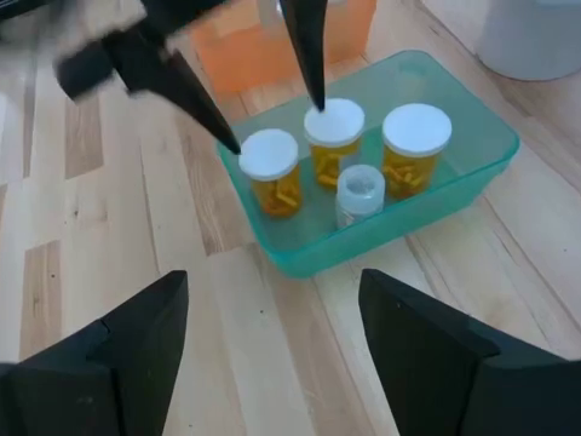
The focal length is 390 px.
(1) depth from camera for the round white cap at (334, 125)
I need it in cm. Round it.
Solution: 29
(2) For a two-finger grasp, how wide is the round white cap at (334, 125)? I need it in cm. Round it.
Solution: 4
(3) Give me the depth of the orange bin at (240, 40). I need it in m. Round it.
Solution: 0.38
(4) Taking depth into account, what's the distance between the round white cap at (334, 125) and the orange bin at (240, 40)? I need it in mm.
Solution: 151
